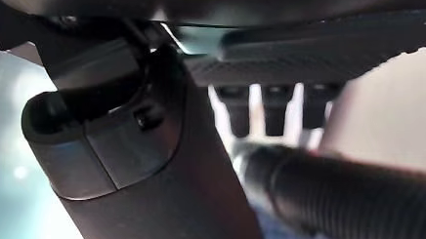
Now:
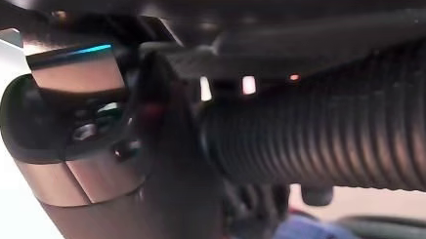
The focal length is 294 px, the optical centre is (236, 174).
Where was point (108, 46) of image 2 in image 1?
moved
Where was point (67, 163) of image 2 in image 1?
moved
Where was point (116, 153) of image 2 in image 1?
moved
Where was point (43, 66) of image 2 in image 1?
moved
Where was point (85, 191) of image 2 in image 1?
moved
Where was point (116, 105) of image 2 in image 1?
moved
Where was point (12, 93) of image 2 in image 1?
on the gripper
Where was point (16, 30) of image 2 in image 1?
on the gripper
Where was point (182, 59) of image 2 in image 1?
on the gripper
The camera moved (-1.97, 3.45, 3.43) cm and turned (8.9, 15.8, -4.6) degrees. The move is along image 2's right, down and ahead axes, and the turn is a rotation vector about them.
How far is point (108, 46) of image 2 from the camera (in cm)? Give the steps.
Same point in image 1: it moved, so can't triangulate
Depth ≈ 5.8 cm
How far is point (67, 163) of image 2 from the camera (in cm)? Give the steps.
Same point in image 1: it moved, so can't triangulate
Depth ≈ 5.9 cm
